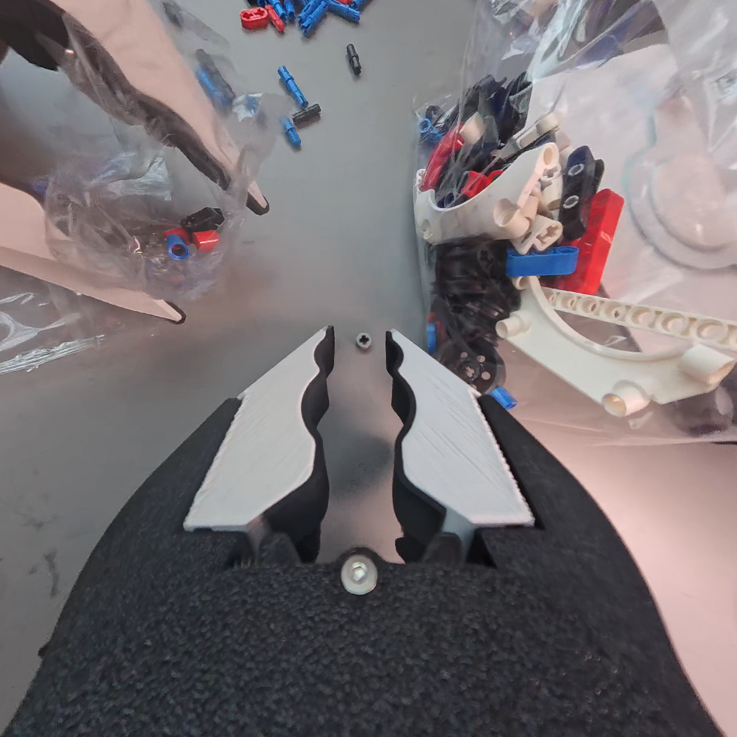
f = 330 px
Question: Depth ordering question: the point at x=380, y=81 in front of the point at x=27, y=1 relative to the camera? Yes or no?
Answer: No.

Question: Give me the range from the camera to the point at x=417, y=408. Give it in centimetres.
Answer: 9.1cm.

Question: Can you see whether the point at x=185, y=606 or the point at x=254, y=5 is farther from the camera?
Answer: The point at x=254, y=5.

